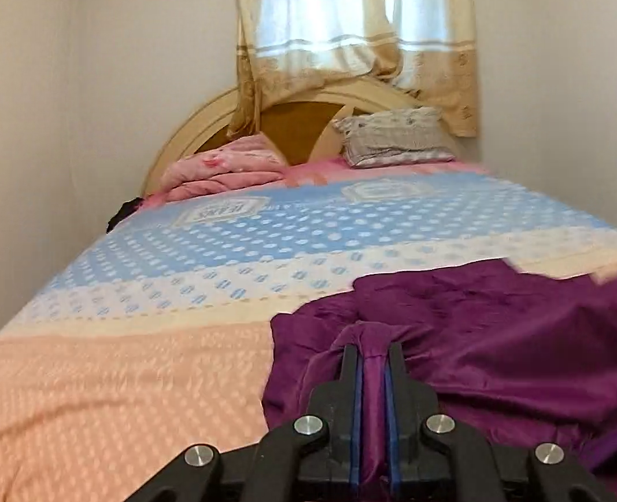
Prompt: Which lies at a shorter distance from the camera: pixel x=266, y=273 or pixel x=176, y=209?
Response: Going with pixel x=266, y=273.

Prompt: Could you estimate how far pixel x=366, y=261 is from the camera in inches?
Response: Depth: 27.3 in.

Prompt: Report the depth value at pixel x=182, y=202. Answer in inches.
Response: Around 56.7 in.

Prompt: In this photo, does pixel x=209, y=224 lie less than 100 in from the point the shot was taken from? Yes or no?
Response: Yes.

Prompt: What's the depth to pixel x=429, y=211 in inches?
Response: The camera is 37.3 in from pixel x=429, y=211.

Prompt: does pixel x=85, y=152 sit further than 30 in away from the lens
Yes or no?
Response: Yes.

